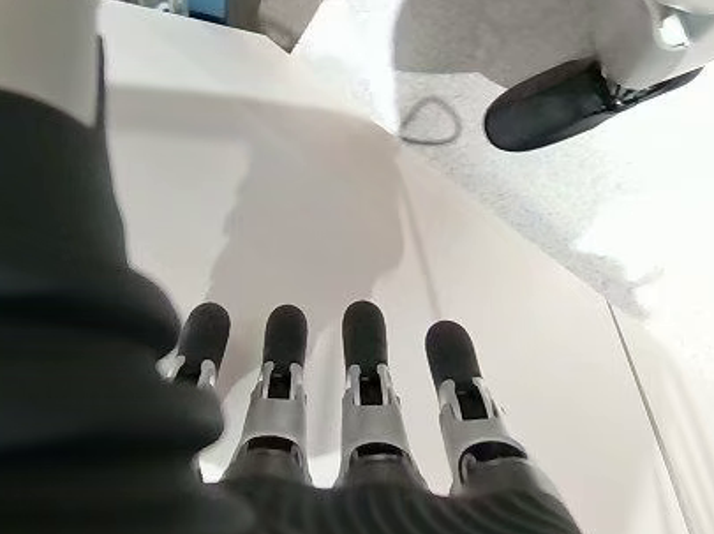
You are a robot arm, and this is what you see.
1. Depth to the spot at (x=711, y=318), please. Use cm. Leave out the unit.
57.7
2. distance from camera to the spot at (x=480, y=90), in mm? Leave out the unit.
603
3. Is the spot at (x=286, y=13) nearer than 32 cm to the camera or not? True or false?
false
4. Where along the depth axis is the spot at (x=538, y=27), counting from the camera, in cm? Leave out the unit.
57.0
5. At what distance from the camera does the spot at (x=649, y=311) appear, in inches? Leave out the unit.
23.5
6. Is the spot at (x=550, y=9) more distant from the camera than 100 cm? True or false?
false
